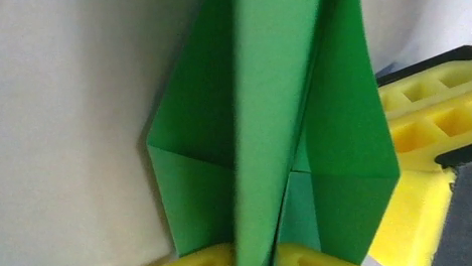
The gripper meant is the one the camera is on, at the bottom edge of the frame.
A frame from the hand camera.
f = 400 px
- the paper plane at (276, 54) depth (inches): 2.5
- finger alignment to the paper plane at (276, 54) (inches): 0.1 to the right, then 2.1 up
